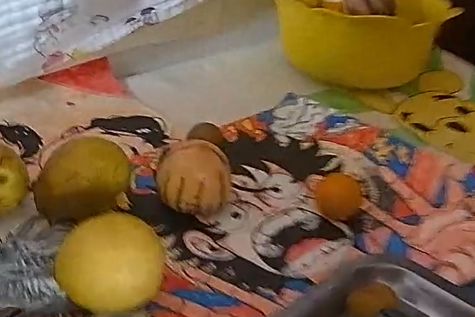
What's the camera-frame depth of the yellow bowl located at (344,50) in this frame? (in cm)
49.6 centimeters, roughly.
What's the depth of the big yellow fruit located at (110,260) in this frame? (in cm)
27.6 centimeters, roughly.
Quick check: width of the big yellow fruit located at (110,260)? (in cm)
About 6.1 centimeters, judging by the image.
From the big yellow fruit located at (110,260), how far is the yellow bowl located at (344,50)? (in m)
Approximately 0.339 meters.
